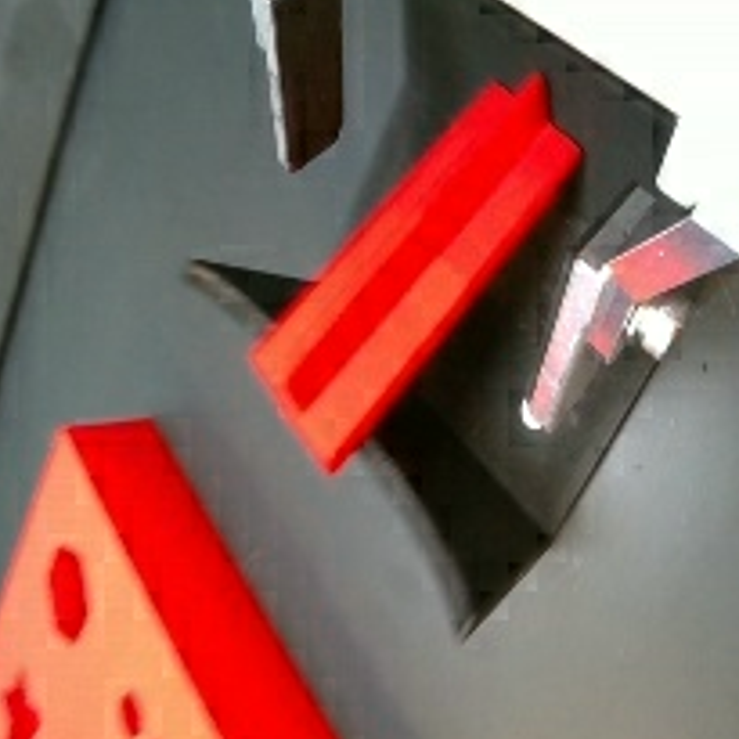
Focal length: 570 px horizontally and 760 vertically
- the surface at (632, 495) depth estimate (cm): 18
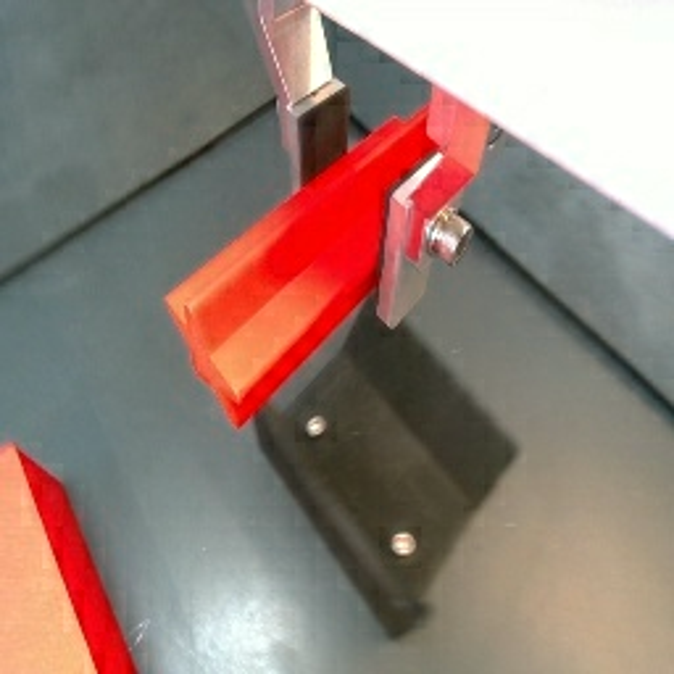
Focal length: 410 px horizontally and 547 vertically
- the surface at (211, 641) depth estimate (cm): 23
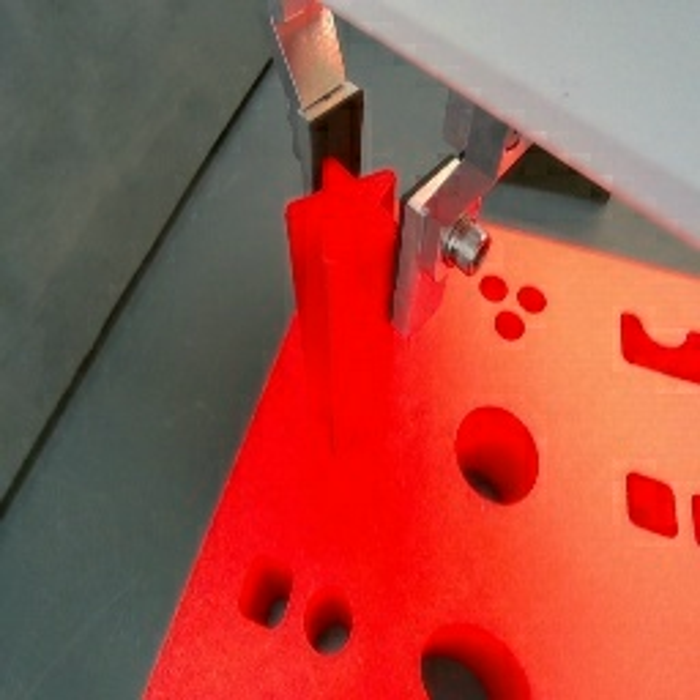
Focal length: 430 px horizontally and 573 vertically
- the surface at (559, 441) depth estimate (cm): 19
